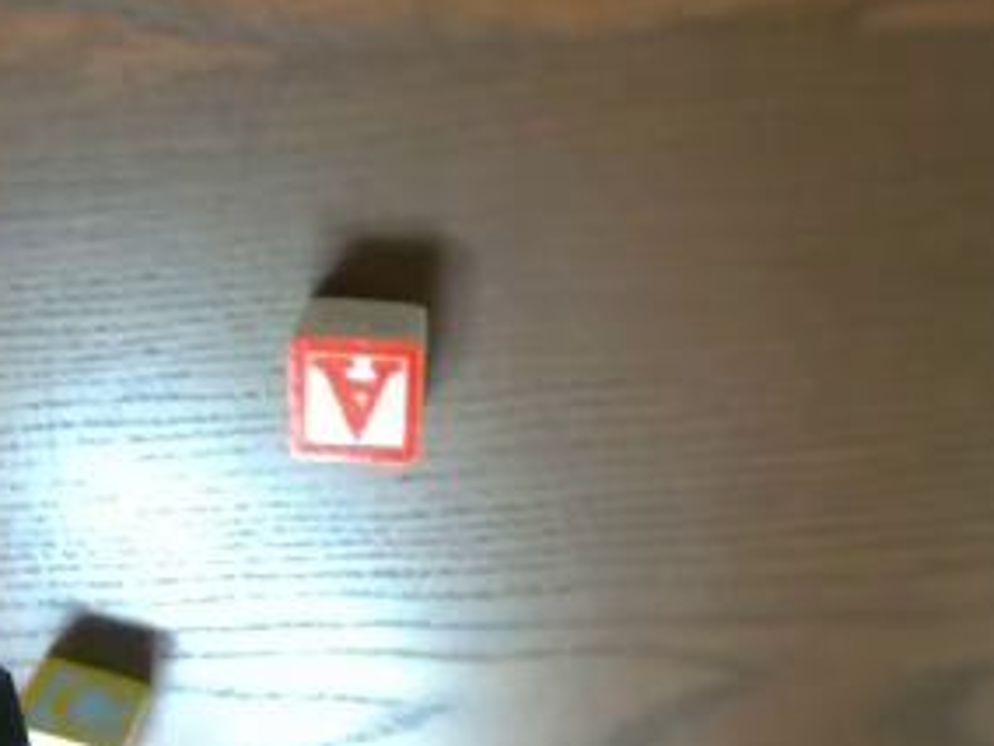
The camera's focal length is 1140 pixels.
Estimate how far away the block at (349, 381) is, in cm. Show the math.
True size ≈ 3.1 cm
Edge pixels: (288, 381), (425, 381)
Size in pixels = 425 - 288 = 137 px
Distance = focal length * true size / size in pixels = 1140 * 3.1 / 137 = 25.8 cm
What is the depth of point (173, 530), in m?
0.299
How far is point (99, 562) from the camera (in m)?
0.301
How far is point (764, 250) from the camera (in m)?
0.286
